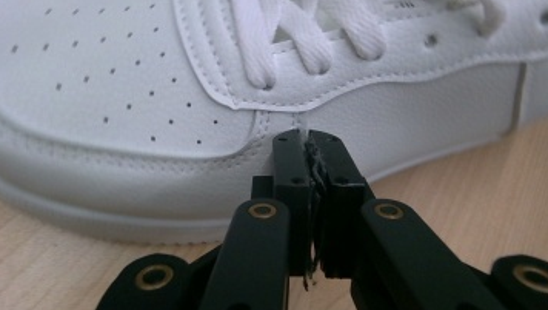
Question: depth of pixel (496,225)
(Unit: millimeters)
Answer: roughly 187 millimeters

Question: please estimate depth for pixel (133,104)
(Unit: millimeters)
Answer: roughly 101 millimeters

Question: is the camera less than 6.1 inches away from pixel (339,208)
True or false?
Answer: true

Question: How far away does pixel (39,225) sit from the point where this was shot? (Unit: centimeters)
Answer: roughly 12.3 centimeters

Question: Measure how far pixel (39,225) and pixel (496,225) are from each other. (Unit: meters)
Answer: roughly 0.222 meters

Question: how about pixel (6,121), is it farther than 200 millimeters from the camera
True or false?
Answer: false

